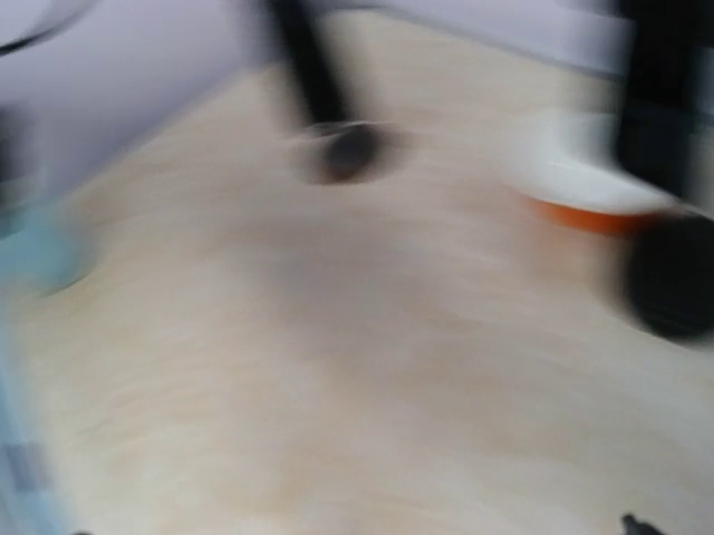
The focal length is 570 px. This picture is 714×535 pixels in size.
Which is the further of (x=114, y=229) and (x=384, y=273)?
(x=114, y=229)

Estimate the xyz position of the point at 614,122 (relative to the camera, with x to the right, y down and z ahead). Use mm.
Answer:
(134, -75, 270)

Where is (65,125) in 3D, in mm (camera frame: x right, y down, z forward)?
(-389, -194, 713)

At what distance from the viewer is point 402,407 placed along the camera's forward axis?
0.381 meters

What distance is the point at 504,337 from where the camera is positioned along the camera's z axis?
1.288 ft

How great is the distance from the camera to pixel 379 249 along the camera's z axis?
0.485 meters

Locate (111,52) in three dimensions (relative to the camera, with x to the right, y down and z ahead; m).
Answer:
(-0.324, -0.290, 0.706)

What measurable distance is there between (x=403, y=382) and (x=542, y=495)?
0.123 metres

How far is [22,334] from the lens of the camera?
0.553 metres

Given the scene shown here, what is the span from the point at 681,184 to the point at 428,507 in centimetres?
23.2

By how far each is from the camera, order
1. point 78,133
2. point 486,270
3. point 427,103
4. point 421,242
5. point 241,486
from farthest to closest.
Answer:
point 78,133 → point 427,103 → point 421,242 → point 486,270 → point 241,486

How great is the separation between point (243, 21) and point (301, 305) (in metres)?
0.533

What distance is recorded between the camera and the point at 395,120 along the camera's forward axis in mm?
603

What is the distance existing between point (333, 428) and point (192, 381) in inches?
5.22

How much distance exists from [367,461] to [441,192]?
25.4 centimetres

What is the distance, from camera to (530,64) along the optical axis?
60.6 centimetres

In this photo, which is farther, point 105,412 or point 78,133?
point 78,133

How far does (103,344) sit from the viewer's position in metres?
0.506

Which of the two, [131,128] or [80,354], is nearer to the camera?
[80,354]

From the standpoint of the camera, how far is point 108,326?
521mm

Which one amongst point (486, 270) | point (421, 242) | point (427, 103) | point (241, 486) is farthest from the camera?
point (427, 103)

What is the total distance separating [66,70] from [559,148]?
614mm

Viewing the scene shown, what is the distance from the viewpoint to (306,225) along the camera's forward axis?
1.743 feet
